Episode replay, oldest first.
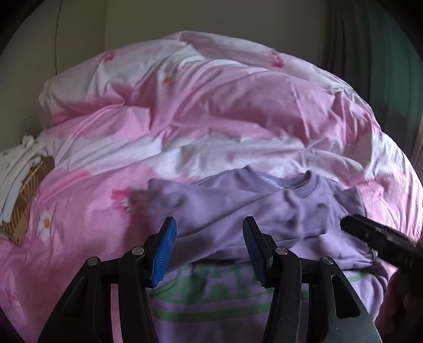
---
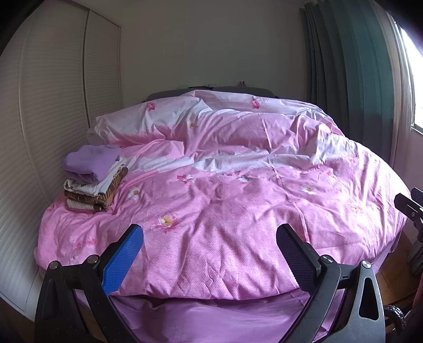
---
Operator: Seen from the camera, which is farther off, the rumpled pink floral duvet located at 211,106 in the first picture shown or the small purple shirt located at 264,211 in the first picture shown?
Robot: the rumpled pink floral duvet
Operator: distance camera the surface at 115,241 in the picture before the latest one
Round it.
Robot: 0.17 meters
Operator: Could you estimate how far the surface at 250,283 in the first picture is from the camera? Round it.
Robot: 0.14 meters
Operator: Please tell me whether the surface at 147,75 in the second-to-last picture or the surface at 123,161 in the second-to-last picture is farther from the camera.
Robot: the surface at 147,75 in the second-to-last picture
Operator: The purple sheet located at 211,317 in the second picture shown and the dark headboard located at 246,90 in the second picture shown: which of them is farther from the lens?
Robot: the dark headboard
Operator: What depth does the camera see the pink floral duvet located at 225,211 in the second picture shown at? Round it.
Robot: 0.41 meters
